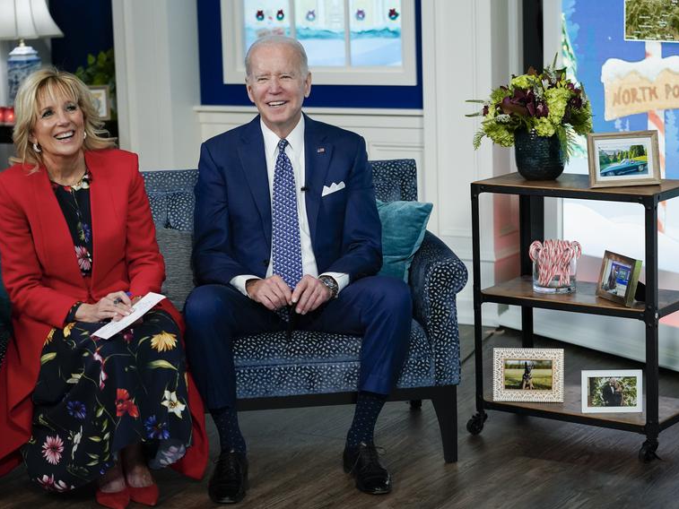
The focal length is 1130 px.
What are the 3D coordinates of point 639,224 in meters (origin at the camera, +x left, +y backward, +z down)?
(-1.09, -4.13, -0.11)

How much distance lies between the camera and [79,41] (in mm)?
5784

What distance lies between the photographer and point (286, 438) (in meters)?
3.49

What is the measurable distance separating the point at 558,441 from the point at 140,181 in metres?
1.46

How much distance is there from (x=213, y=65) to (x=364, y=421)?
274 centimetres

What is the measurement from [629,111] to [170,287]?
1.85 meters

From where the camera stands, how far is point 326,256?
3.28m

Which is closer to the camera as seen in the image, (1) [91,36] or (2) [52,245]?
(2) [52,245]

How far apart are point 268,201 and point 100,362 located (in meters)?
0.71

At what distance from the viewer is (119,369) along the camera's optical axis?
2871 millimetres

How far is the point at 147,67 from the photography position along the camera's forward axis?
5309mm

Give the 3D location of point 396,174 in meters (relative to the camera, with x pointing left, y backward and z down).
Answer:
(-0.18, -3.61, -0.26)

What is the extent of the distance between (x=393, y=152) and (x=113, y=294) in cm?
212

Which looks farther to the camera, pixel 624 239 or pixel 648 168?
pixel 624 239

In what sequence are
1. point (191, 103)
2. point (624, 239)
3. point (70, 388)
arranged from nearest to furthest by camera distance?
point (70, 388)
point (624, 239)
point (191, 103)

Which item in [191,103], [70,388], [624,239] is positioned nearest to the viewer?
[70,388]

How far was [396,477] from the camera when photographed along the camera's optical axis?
10.4ft

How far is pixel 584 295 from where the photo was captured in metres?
3.39

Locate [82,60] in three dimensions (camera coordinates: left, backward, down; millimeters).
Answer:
(1312, -5796, -993)

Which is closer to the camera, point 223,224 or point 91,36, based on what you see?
point 223,224

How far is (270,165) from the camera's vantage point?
3.31 m

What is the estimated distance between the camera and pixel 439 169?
15.3ft

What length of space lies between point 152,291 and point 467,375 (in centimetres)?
139
